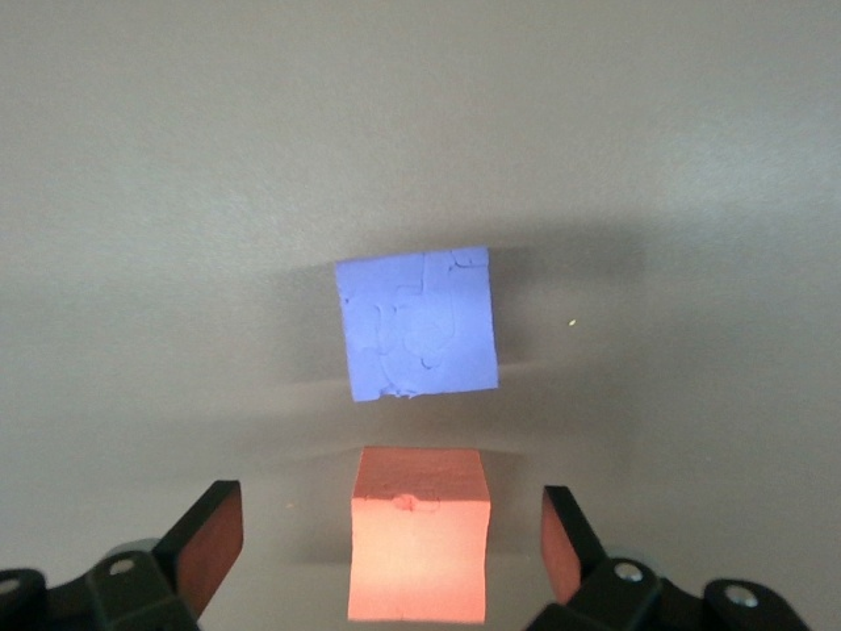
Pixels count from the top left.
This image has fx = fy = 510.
Measured across, the purple cube at column 417, row 324 comes to 0.061 m.
The depth of the purple cube at column 417, row 324 is 0.207 m.
The orange block at column 418, row 533 lies at a distance from the purple cube at column 417, row 324 of about 0.094 m.
